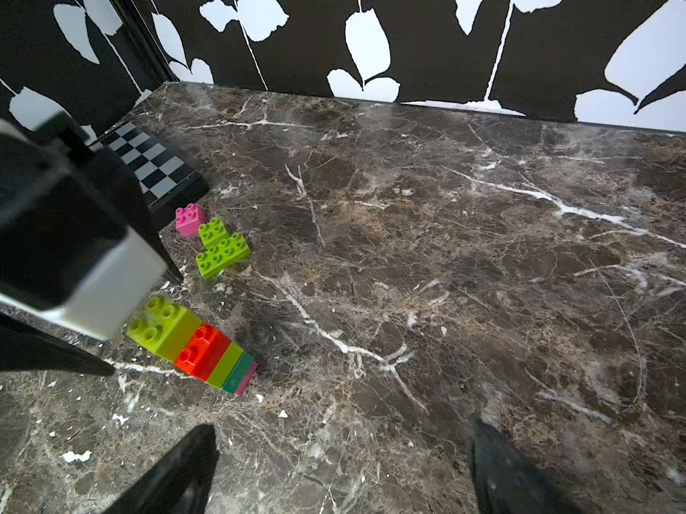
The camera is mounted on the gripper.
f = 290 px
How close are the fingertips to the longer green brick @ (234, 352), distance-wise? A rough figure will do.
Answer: 16 centimetres
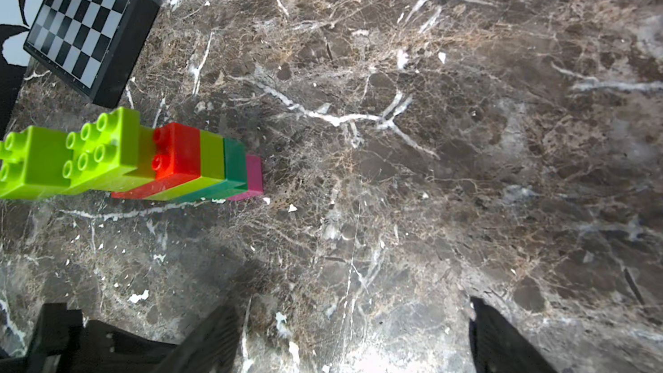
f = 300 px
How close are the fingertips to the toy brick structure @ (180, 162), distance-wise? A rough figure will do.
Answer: 14 centimetres
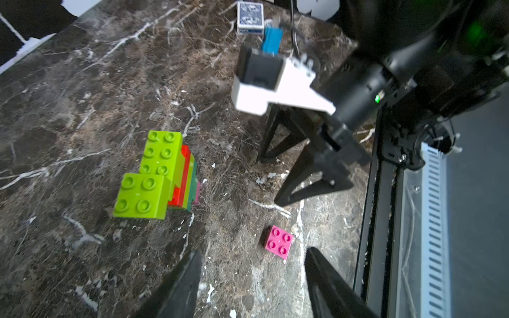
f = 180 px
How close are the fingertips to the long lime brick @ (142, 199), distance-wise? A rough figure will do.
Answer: 9 centimetres
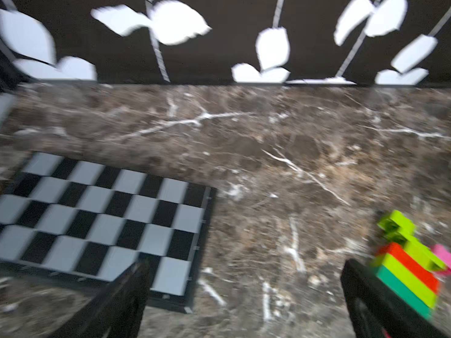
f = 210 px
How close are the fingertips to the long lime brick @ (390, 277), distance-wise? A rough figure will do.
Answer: 28 centimetres
